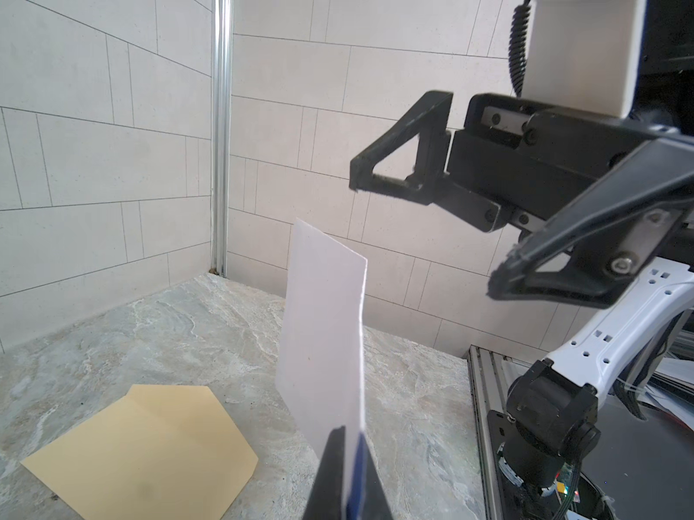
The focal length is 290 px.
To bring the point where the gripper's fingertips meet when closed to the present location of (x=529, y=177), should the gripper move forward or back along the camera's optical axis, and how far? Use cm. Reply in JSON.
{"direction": "forward", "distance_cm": 7.0}

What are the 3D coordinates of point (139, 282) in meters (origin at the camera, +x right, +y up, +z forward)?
(-0.474, -0.049, 0.653)

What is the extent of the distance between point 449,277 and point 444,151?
0.526 metres

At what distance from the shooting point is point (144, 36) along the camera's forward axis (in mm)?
562

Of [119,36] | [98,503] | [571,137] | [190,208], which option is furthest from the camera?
[190,208]

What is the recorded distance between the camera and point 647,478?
42.1 centimetres

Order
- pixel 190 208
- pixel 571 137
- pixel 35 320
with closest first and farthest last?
1. pixel 571 137
2. pixel 35 320
3. pixel 190 208

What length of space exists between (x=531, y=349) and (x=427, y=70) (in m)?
0.611

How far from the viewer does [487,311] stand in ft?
2.213

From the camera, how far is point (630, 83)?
125 millimetres

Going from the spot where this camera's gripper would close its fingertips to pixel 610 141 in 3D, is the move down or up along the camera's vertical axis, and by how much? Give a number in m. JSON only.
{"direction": "up", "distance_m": 0.101}

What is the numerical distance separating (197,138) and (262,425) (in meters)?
0.638

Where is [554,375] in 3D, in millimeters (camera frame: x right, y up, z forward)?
(254, -133, 353)

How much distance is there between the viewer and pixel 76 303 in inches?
21.30

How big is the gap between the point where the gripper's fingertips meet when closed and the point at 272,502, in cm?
30.4

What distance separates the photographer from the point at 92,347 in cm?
47.1

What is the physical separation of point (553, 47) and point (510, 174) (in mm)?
55

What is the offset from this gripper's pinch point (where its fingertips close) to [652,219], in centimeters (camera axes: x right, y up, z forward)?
(11.8, 7.0, 2.2)

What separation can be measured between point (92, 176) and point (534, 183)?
679 mm

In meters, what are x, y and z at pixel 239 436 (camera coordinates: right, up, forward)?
(-0.143, -0.220, 0.372)

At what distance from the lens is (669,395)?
566mm

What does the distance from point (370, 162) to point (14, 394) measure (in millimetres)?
546

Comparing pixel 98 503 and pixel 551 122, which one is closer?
pixel 551 122

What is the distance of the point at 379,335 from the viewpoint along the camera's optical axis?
670 millimetres

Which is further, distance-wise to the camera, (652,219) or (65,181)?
(65,181)

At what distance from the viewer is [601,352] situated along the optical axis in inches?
13.62

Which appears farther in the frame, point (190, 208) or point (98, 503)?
point (190, 208)
